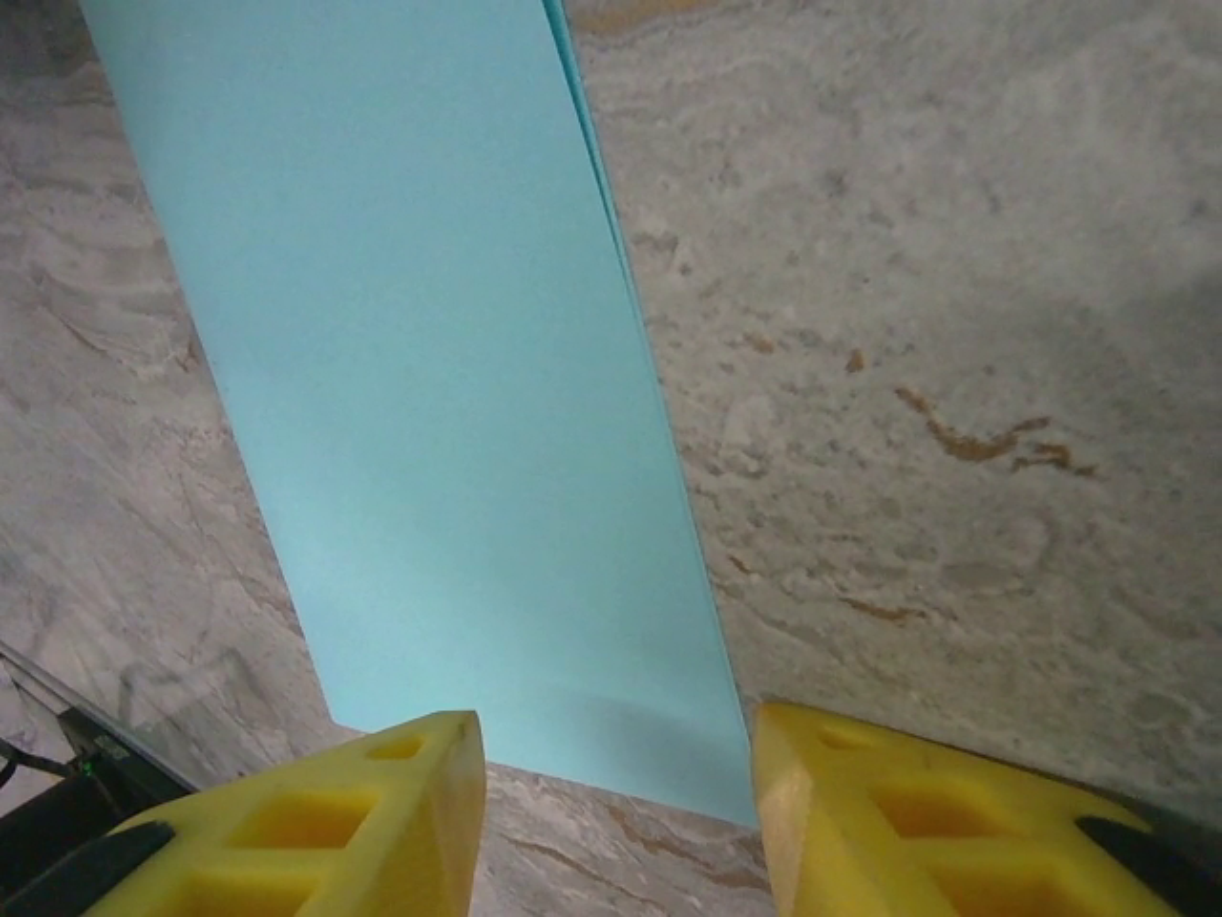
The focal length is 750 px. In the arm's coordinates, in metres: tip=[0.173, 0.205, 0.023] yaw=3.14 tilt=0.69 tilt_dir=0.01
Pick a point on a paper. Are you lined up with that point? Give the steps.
Paper: at (375, 180)
Going straight down, the gripper lands at: (672, 692)
Error right in the picture ≈ -0.047 m
Error up in the picture ≈ 0.063 m
Picture right, in the arm's axes = (cos(yaw), sin(yaw)) = (cos(3.14), sin(3.14)) = (-1.000, 0.002)
Picture up, in the arm's axes = (-sin(yaw), cos(yaw)) = (-0.002, -1.000)
Move = error right × picture right + error up × picture up = -0.047 × (-1.000, 0.002) + 0.063 × (-0.002, -1.000) = (0.047, -0.063) m
Goal = tip + move = (0.173, 0.205) + (0.047, -0.063) = (0.220, 0.142) m
Length of the move = √(0.047² + (-0.063)²) = 0.079 m
Lined up (within 0.02 m)? 0.079 ≥ 0.02, so no
